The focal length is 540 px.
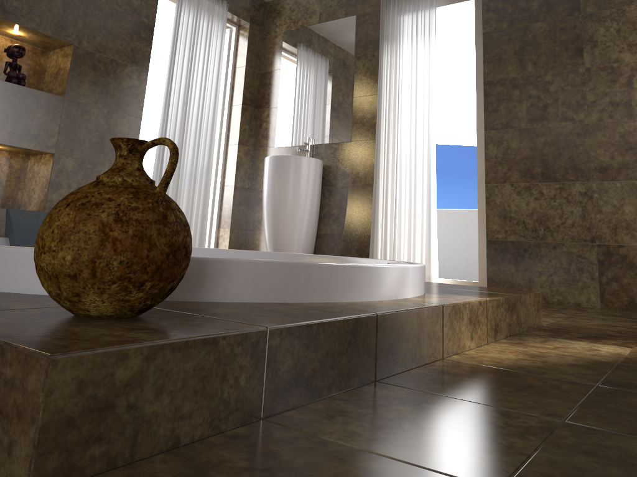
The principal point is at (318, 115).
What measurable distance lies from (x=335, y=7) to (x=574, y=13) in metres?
1.92

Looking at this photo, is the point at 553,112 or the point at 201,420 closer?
the point at 201,420

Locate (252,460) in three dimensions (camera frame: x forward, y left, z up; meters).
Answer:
(0.62, 0.08, -0.40)

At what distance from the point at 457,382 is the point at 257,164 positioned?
12.3 ft

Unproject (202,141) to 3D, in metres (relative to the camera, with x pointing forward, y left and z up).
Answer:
(4.28, 0.92, -0.21)

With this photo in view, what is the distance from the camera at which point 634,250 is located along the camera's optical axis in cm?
298

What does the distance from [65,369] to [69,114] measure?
3.16 metres

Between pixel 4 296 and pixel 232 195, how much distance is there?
3.58 meters

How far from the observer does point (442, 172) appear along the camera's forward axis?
18187 millimetres

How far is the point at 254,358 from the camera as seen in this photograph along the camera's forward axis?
76 cm

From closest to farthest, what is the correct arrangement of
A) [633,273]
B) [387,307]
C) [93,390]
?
[93,390], [387,307], [633,273]

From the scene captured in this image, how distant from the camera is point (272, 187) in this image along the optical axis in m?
4.00

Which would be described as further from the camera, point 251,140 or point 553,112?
point 251,140

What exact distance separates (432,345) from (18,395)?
94cm

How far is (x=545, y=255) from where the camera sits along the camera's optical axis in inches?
127

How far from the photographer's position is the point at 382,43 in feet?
13.8

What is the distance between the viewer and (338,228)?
13.5ft

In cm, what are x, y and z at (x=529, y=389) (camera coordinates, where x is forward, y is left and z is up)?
(103, -40, -53)

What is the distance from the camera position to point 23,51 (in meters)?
3.27

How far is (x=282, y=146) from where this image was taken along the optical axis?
460 cm

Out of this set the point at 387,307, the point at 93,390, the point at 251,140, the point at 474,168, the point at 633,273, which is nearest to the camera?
the point at 93,390

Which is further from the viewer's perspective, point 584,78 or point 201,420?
point 584,78

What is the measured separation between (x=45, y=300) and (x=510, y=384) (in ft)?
2.93
